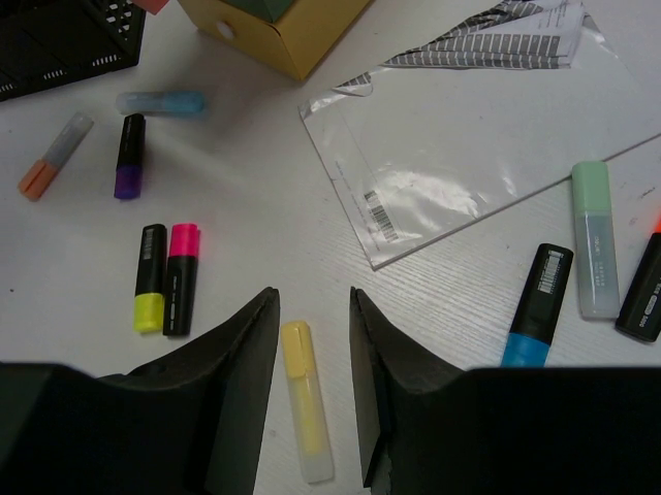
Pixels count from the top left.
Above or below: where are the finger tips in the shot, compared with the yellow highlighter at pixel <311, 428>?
above
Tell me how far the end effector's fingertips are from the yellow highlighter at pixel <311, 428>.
188 millimeters
